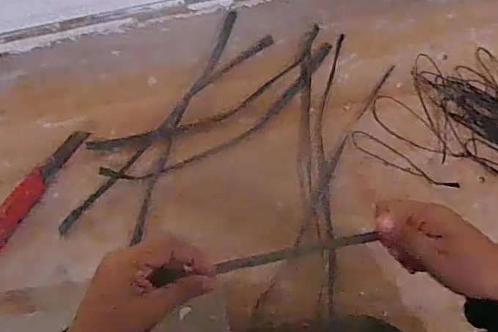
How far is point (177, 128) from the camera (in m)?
0.579
